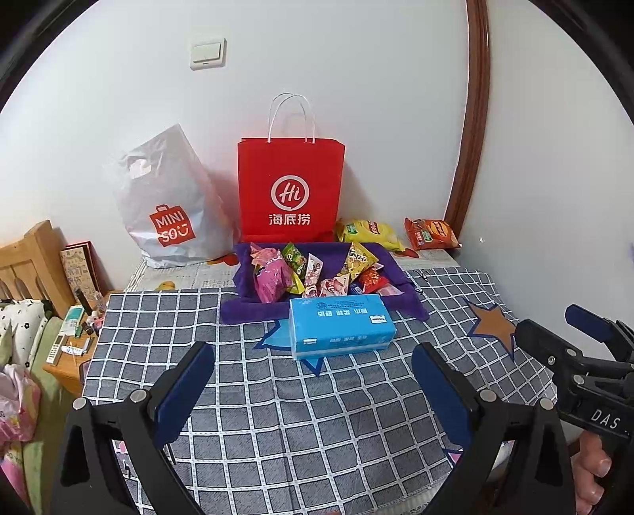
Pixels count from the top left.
If I'm looking through this camera, how far away is the blue tissue pack seen at (341, 326)?
About 0.348 m
what depth is the snacks seen at (312, 271) at
About 0.483 m
distance from camera to the purple towel seen at (245, 313)?
About 0.394 m
Straight-line distance, the orange-red chip bag seen at (431, 234) to the yellow triangular bag seen at (358, 259)?
About 0.357 m
Is the red paper bag seen at (291, 191) less than 0.2 m from the camera?
No
The pink packet seen at (270, 279) is less than 0.2 m from camera, true?
No
